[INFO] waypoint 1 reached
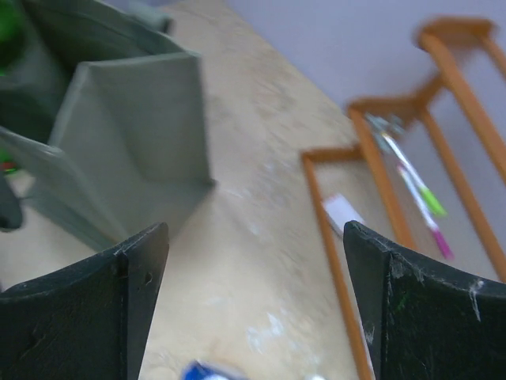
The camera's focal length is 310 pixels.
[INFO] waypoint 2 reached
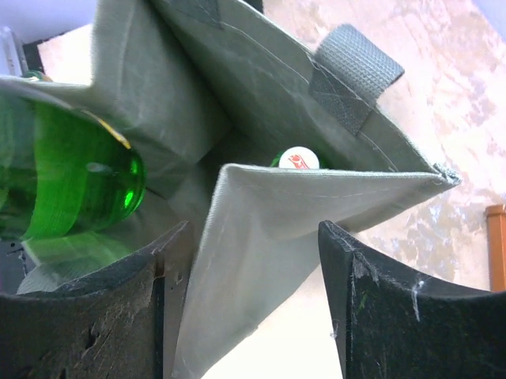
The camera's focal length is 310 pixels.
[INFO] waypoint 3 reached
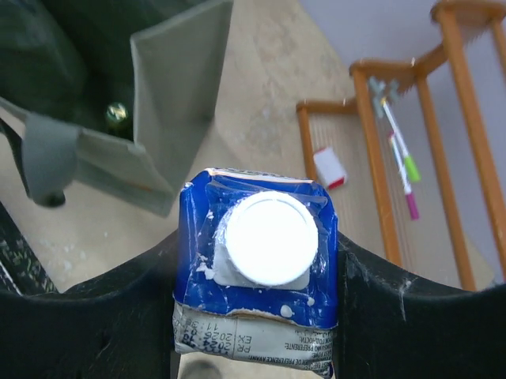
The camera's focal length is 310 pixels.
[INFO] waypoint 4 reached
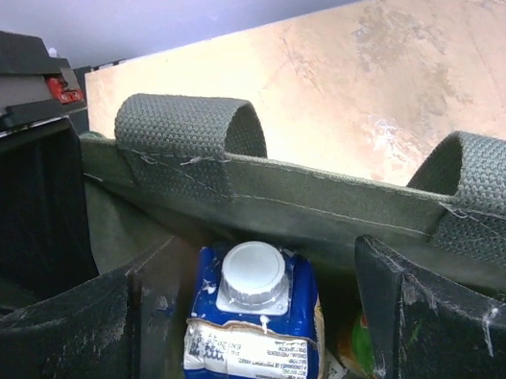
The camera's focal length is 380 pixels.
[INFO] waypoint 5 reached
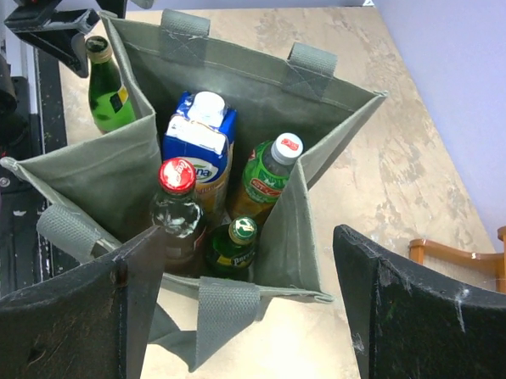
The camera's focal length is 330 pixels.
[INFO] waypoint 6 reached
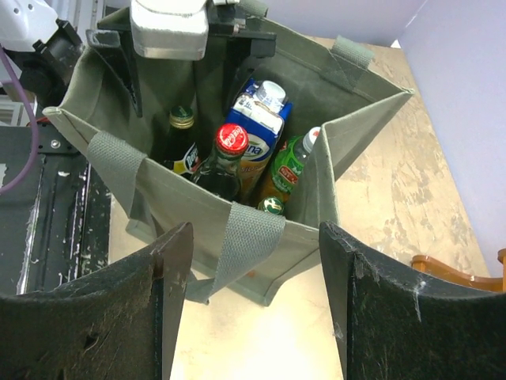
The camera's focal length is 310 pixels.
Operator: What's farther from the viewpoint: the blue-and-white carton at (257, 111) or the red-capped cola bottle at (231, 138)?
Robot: the blue-and-white carton
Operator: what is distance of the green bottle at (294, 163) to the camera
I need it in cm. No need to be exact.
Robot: approximately 38cm
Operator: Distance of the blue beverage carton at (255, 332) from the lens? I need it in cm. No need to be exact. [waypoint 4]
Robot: approximately 16cm
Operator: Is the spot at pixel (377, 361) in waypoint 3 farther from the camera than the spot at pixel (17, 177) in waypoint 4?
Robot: no
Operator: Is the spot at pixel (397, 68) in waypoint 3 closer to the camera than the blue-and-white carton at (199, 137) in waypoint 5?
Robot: no
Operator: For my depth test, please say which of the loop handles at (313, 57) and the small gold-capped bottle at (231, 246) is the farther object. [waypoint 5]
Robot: the small gold-capped bottle
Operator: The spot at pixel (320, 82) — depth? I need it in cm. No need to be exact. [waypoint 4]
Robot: approximately 50cm
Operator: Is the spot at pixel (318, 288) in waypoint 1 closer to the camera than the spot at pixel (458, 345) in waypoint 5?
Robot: no
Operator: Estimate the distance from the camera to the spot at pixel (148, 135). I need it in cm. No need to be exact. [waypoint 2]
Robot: approximately 26cm
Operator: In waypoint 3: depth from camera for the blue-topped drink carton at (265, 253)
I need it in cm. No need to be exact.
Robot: approximately 10cm
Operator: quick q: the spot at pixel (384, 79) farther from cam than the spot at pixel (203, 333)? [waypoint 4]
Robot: yes
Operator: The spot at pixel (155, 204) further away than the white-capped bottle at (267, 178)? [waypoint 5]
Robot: no
